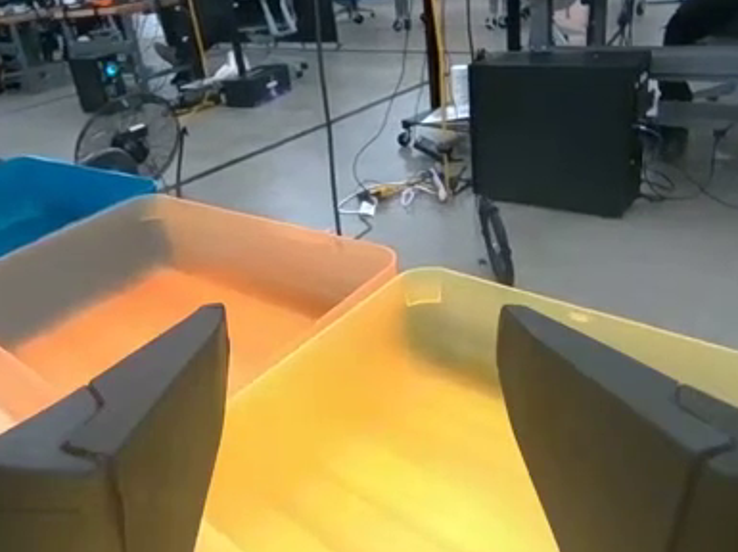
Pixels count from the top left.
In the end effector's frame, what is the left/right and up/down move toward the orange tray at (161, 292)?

Shift 12.6 cm left and 16.5 cm down.

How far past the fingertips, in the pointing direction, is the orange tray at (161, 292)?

34.5 cm from the fingertips.

